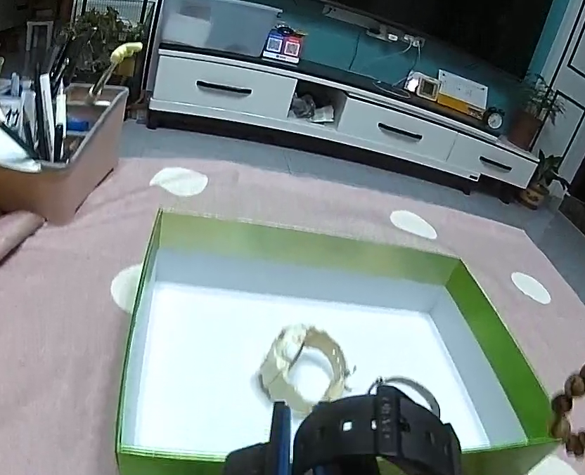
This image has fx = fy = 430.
Compute the depth of the spot at pixel (x=448, y=6) in camera coordinates. [m] Answer in a sentence.
From the look of it, the spot at pixel (x=448, y=6) is 1.90 metres from the camera.

Compute the depth of the spot at pixel (x=320, y=127) in camera coordinates. [m] Answer in a sentence.
From the look of it, the spot at pixel (x=320, y=127) is 1.95 metres from the camera.

Compute the depth of the spot at pixel (x=297, y=376) in camera coordinates. [m] Answer in a sentence.
From the look of it, the spot at pixel (x=297, y=376) is 0.31 metres from the camera.

Compute the depth of the spot at pixel (x=280, y=40) in camera coordinates. [m] Answer in a sentence.
From the look of it, the spot at pixel (x=280, y=40) is 1.81 metres from the camera.

Compute the depth of the spot at pixel (x=77, y=213) in camera coordinates. [m] Answer in a sentence.
From the look of it, the spot at pixel (x=77, y=213) is 0.42 metres from the camera.

Compute the depth of the spot at pixel (x=316, y=69) in camera coordinates. [m] Answer in a sentence.
From the look of it, the spot at pixel (x=316, y=69) is 1.90 metres from the camera.

Find the depth of the spot at pixel (x=152, y=95). [m] Answer in a sentence.
Along the camera's viewing axis, the spot at pixel (x=152, y=95) is 1.77 metres out.

Find the distance between the spot at pixel (x=77, y=213) and the spot at pixel (x=448, y=6). [m] Answer in a sentence.
The straight-line distance between the spot at pixel (x=77, y=213) and the spot at pixel (x=448, y=6) is 2.15 metres.

